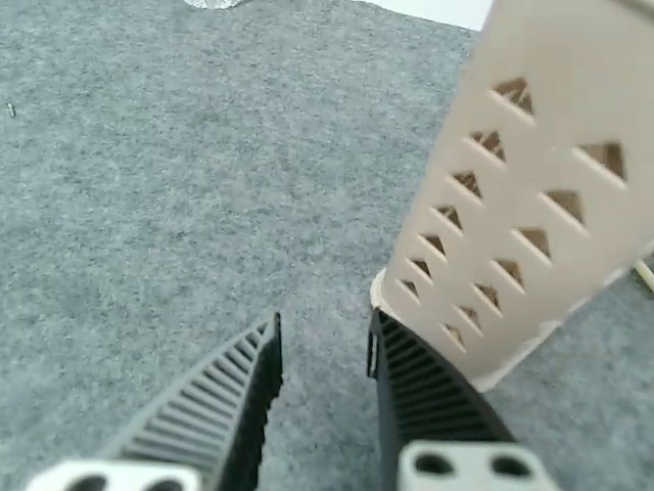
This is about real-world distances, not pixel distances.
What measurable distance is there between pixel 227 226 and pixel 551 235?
0.469ft

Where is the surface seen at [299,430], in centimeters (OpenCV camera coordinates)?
(-0.6, 6.9, 17.0)

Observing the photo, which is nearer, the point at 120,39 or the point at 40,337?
the point at 40,337

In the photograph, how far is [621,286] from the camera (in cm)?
22.8

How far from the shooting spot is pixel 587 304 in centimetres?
21.9

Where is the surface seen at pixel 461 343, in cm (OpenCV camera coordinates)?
(4.8, 3.4, 15.3)

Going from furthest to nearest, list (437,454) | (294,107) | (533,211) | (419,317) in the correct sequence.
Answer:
(294,107)
(419,317)
(533,211)
(437,454)

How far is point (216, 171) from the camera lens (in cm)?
23.1

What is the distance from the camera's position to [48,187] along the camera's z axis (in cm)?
21.2

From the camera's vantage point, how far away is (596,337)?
210 millimetres

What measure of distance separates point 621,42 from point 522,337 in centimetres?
7.9

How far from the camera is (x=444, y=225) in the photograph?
132 millimetres

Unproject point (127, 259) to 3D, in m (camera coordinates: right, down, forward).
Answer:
(-0.080, 0.008, 0.197)

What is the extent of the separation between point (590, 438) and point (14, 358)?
8.70 inches

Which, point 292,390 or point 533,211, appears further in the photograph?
point 292,390

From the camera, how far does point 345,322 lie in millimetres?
195

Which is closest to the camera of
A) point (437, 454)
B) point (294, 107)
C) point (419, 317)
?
point (437, 454)

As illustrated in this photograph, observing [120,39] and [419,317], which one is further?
[120,39]

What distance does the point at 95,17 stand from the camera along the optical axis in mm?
286

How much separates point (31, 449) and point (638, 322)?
0.840ft

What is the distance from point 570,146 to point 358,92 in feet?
0.666

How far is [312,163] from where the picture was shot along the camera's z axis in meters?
0.242

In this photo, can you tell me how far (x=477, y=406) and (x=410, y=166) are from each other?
0.595 ft
